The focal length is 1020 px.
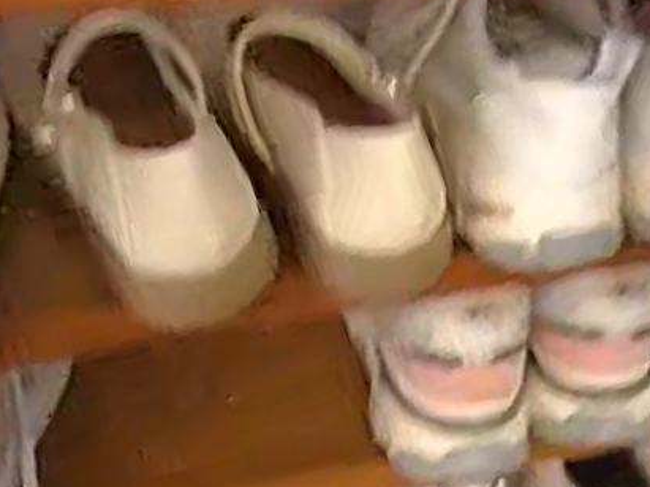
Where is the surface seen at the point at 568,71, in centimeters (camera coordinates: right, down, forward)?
(10.8, -7.6, 45.0)

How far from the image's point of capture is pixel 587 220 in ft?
1.518

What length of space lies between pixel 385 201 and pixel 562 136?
87 millimetres

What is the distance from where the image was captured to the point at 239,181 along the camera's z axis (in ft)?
1.437

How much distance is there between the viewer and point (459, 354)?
1.729ft

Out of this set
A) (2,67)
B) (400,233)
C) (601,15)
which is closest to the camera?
(400,233)

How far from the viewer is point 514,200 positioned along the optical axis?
0.465 m

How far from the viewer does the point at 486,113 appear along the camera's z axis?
46.4 centimetres

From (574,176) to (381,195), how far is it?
0.298 feet

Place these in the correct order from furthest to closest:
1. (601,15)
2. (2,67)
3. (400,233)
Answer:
1. (2,67)
2. (601,15)
3. (400,233)

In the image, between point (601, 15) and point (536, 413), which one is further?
point (536, 413)

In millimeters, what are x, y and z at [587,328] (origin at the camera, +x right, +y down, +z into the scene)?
(144, 46, 558)

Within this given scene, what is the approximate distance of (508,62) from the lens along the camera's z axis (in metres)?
0.456

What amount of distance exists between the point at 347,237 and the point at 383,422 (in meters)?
0.176

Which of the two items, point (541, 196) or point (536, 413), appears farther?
point (536, 413)

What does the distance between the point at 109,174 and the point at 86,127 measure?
29 millimetres

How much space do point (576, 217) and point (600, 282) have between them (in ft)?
0.326

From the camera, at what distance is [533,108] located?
0.452 meters

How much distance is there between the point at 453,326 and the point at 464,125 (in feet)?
0.355

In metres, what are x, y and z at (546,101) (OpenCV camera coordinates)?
(0.099, -0.063, 0.451)

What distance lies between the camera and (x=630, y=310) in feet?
1.803

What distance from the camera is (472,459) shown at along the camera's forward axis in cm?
56.8

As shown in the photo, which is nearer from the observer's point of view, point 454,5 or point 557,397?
point 454,5
